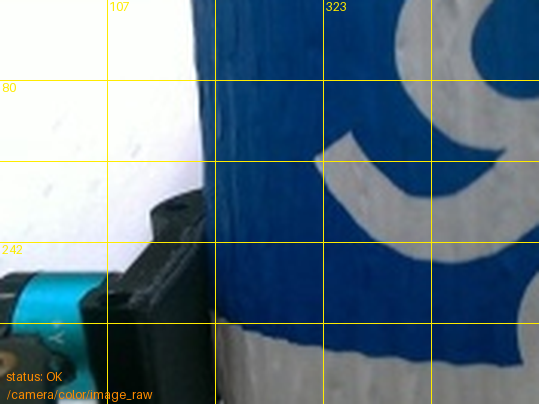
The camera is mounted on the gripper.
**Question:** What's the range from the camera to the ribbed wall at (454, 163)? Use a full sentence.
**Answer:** The ribbed wall at (454, 163) appears at a camera distance of 0.06 metres.

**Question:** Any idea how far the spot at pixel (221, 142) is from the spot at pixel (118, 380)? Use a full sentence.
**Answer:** Taking depth into account, the spot at pixel (221, 142) and the spot at pixel (118, 380) are 0.03 metres apart.

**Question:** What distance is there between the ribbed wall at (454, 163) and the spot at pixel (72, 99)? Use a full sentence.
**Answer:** The Euclidean distance from the ribbed wall at (454, 163) to the spot at pixel (72, 99) measures 0.32 metres.

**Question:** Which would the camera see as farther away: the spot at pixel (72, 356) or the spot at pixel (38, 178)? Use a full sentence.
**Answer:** Comparing the spot at pixel (72, 356) with the spot at pixel (38, 178), the object at greater depth is the spot at pixel (38, 178).

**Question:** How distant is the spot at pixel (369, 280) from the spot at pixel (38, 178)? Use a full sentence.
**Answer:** A string stretched from the spot at pixel (38, 178) to the spot at pixel (369, 280) would measure 0.27 metres.

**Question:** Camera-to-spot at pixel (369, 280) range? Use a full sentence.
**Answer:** Seen from the camera, the spot at pixel (369, 280) lies at a depth of 0.07 metres.

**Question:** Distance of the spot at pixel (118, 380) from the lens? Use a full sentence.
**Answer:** The range from the camera to the spot at pixel (118, 380) is 0.08 metres.

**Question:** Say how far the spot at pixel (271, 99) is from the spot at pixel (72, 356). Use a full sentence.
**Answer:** The direct distance between the spot at pixel (271, 99) and the spot at pixel (72, 356) works out to 0.04 metres.

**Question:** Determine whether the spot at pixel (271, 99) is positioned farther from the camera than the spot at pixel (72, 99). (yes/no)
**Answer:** no

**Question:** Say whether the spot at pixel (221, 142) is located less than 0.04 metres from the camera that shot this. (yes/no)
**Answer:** no

